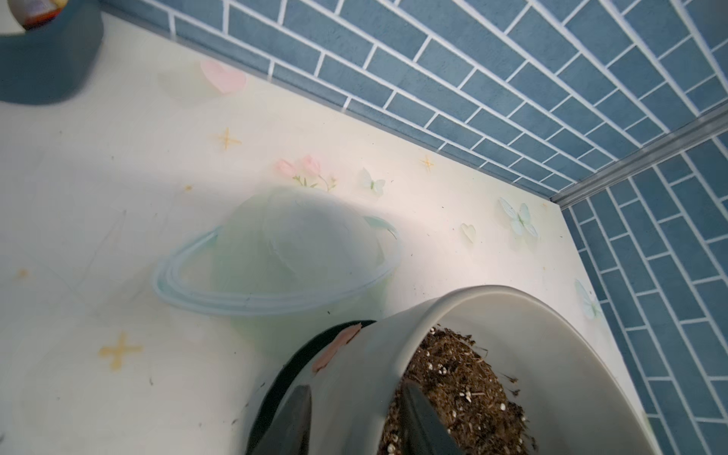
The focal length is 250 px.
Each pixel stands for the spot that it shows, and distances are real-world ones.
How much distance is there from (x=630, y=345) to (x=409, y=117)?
65.2 centimetres

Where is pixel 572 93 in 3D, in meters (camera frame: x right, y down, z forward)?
(0.369, -0.240, 0.435)

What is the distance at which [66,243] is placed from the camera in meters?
0.197

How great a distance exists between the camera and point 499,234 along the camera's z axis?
48.9 centimetres

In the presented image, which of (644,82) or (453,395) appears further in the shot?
(644,82)

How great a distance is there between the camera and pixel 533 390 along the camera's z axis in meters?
0.170

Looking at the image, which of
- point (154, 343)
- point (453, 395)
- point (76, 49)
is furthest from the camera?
point (76, 49)

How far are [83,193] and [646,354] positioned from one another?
36.25 inches

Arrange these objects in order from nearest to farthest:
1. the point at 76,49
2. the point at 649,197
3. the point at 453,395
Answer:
the point at 453,395
the point at 76,49
the point at 649,197

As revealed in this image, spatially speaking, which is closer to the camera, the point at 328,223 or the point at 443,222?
the point at 328,223

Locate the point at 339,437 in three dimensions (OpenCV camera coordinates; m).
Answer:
(-0.005, 0.059, 0.083)

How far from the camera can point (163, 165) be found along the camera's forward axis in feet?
0.824

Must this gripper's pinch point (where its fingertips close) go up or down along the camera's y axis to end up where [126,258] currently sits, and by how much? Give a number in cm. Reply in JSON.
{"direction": "up", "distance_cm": 3.9}

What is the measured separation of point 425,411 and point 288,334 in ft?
0.626

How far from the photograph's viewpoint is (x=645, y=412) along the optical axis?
0.514 meters

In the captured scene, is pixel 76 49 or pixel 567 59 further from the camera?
pixel 567 59

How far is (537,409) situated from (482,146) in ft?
1.587

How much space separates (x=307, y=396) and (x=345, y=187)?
0.289 metres

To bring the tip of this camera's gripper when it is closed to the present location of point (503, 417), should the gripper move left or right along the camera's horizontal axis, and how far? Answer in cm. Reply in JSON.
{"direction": "right", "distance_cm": 10.0}

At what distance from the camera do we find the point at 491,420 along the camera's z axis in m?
0.170

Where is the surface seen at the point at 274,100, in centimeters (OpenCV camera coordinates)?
(-11.1, -18.3, 34.8)

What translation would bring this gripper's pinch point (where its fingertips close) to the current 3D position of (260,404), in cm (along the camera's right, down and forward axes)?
(-8.0, 7.6, 12.0)

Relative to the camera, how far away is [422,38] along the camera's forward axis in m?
0.352

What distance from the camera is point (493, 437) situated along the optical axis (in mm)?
165

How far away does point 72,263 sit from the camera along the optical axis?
194 millimetres

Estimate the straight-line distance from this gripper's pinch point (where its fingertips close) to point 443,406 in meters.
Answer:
0.098

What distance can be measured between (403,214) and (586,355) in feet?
0.855
